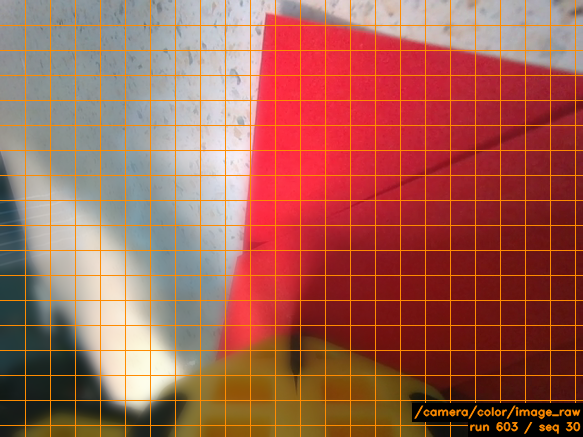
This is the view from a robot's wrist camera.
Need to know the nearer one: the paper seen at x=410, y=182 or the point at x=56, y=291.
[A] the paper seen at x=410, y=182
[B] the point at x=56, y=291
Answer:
[A] the paper seen at x=410, y=182
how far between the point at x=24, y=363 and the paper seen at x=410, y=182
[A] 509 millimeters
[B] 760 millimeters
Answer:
[A] 509 millimeters
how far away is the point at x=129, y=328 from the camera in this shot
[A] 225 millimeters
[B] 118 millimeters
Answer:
[A] 225 millimeters
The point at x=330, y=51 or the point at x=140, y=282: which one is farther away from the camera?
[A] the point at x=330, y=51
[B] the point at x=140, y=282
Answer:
[B] the point at x=140, y=282
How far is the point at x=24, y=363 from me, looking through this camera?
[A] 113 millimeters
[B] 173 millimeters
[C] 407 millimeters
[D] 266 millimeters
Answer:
[C] 407 millimeters
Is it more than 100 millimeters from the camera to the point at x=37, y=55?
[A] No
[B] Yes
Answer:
[B] Yes
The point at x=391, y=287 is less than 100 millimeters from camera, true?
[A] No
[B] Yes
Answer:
[B] Yes
